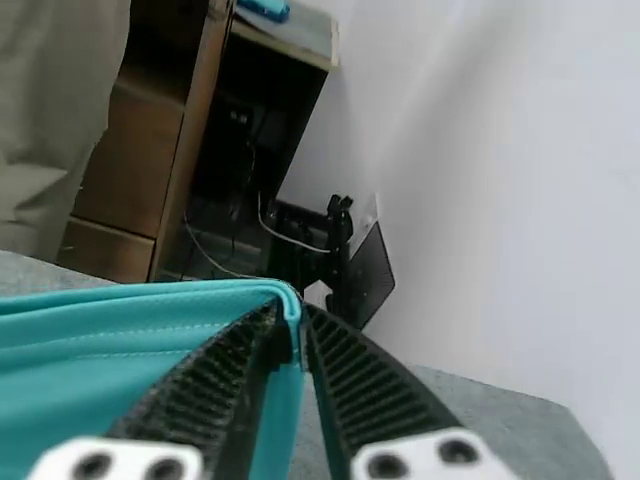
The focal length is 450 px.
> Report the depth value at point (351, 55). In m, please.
Depth: 1.259 m.
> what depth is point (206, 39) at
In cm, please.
Looks like 84.3 cm.
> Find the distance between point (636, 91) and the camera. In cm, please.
Roughly 54.5 cm from the viewpoint.
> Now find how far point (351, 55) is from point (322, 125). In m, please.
0.216 m
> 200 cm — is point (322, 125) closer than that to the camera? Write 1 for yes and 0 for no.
1
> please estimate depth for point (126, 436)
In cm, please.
It's roughly 7.9 cm from the lens.
